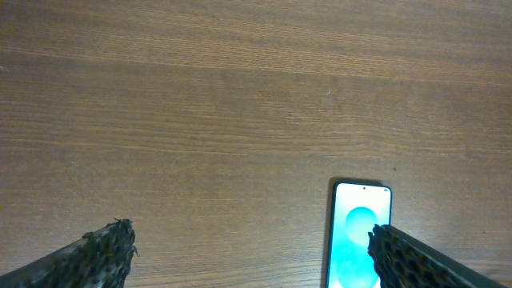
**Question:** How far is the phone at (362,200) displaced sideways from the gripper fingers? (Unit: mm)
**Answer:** 132 mm to the right

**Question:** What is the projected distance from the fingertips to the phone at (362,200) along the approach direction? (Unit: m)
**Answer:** 0.189 m

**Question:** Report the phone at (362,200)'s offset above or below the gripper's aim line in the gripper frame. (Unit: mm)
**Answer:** 132 mm down

